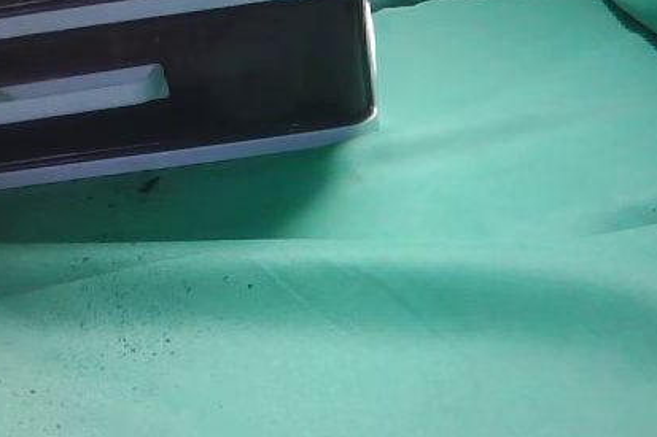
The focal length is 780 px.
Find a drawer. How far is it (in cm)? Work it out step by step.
Location: (272, 72)
Endpoints: (103, 27), (125, 168)
Apparent span = sqrt((125 - 103)**2 + (168 - 27)**2) = 143 px
True span ~ 8.5 cm
Distance from the camera = focal length * true span / apparent span = 780 * 8.5 / 143 = 46.4 cm
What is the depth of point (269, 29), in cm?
43.9
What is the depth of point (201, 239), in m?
0.419
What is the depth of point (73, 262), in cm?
39.0
